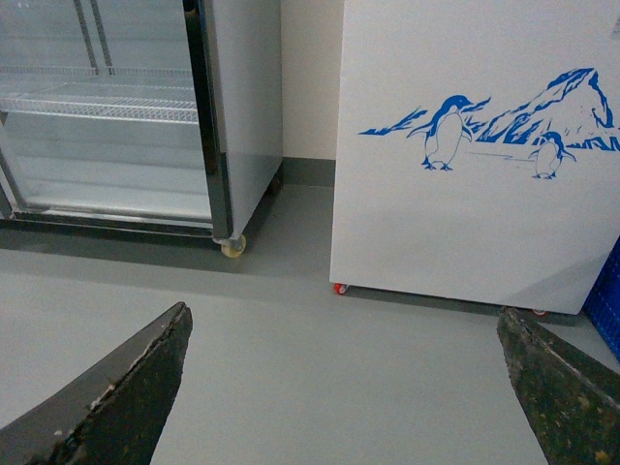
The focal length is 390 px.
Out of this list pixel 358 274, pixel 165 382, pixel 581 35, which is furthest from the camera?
pixel 358 274

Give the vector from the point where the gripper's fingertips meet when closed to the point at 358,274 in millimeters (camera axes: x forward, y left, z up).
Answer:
(734, -97, -57)

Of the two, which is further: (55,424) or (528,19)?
(528,19)

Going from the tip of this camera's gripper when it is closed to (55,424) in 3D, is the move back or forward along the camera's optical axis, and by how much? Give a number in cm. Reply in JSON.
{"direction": "back", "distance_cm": 4.1}

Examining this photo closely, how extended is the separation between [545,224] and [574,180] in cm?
9.0

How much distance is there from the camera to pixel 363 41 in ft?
1.959

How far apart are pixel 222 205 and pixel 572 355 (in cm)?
76.5

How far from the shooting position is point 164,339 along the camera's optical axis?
8.3 centimetres

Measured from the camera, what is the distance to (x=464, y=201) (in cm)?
70.7

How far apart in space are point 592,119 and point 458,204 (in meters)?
0.236

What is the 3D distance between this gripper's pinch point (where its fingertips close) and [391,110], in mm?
606

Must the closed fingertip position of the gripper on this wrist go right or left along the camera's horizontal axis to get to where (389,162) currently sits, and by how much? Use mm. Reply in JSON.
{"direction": "right", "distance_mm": 136}

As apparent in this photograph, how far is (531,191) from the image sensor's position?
67.3cm

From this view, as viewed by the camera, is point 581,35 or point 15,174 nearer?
point 581,35

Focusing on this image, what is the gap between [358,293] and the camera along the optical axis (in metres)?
0.923

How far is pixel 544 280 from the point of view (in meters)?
0.757

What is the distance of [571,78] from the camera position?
0.568 metres

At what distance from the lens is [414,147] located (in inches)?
26.45

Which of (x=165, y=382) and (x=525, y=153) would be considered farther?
(x=525, y=153)

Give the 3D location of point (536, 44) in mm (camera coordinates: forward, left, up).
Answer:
(555, -328, 281)

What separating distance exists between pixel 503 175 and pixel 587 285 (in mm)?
297

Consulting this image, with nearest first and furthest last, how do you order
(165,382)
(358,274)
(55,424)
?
(55,424) → (165,382) → (358,274)

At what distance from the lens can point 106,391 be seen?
67 millimetres

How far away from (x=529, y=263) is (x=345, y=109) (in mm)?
460

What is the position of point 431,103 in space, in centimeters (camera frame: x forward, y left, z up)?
(62.6, -19.8, 22.0)

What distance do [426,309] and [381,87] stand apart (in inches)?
19.67

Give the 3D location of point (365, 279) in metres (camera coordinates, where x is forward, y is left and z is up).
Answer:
(0.838, -0.121, -0.089)
